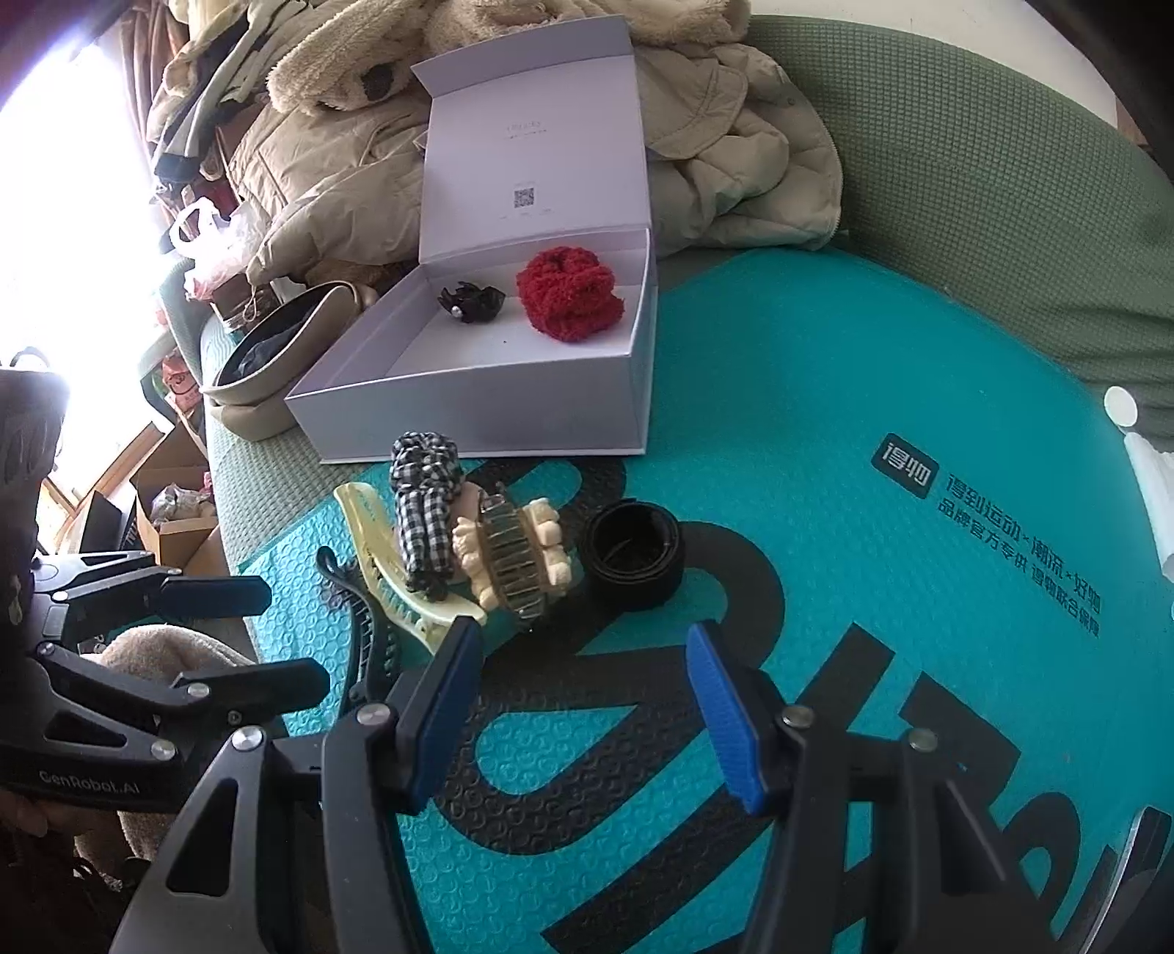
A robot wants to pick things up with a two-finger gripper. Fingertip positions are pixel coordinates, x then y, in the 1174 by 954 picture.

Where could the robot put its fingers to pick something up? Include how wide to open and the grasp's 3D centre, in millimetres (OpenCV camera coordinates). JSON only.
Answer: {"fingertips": [[635, 492], [654, 649]], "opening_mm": 80, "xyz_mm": [26, 24, 192]}

